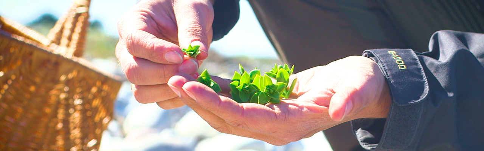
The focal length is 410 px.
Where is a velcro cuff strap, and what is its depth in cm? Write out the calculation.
Position in the image: (402, 74)
Edge pixels: (382, 49), (421, 99)
Size in pixels = √((421 − 382)² + (99 − 49)²) = 63 px
Actual size ≈ 5.8 cm
Depth = focal length × actual size ÷ size in pixels = 410 × 5.8 ÷ 63 = 37.7 cm
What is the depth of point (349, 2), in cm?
54.5
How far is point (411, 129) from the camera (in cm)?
36.6
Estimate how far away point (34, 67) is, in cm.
51.5
